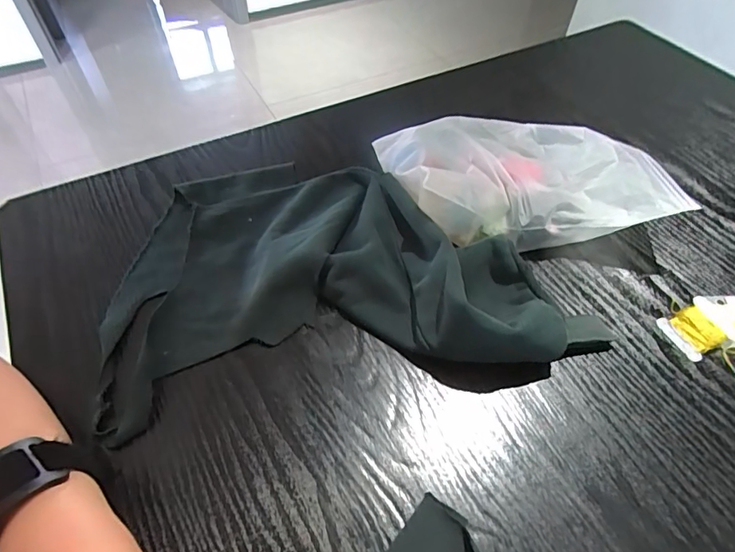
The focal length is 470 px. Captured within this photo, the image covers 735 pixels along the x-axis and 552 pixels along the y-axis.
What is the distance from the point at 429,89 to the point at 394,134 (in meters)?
0.139

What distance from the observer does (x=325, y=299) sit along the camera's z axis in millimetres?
352

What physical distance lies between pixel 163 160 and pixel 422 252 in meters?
0.283

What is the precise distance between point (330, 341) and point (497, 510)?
0.496 feet

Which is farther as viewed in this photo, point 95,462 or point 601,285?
point 601,285

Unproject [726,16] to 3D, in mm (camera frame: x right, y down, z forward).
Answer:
(1030, -744, 1347)

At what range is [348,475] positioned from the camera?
11.10 inches

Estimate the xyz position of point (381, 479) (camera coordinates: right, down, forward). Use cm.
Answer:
(0.8, 12.2, 28.2)

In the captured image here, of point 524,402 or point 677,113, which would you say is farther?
point 677,113

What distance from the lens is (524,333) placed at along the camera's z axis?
28.9 cm

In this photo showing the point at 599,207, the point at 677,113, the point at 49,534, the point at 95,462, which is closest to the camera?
the point at 49,534

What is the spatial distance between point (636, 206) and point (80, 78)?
2.661 metres

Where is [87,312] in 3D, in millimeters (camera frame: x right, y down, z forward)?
(-210, 27, 352)

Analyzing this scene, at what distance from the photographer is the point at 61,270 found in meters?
0.375

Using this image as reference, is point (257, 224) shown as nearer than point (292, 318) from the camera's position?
No

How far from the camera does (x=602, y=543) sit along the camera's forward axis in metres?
0.263

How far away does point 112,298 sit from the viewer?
0.359 m

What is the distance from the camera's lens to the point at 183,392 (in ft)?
1.023

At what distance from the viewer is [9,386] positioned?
264 millimetres

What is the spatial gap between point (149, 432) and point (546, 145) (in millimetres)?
397

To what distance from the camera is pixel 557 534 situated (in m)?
0.266

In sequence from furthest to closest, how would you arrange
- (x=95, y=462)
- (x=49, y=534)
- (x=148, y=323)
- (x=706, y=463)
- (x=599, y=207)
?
(x=599, y=207), (x=148, y=323), (x=706, y=463), (x=95, y=462), (x=49, y=534)

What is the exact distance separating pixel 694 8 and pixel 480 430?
1.621m
